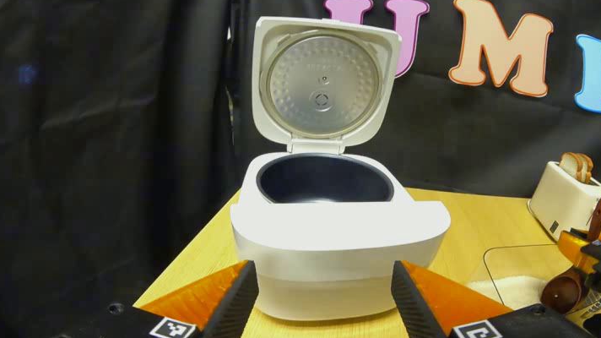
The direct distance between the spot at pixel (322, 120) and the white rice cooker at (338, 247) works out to 11.0 inches.
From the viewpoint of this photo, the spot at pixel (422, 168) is 28.7 inches away.
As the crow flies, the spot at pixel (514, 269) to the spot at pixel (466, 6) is 27.9 inches.
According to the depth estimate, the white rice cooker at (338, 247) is 7.9 inches from the camera.
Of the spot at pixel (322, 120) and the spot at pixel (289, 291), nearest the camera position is the spot at pixel (289, 291).
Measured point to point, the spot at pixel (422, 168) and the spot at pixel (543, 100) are 17.5 inches apart.
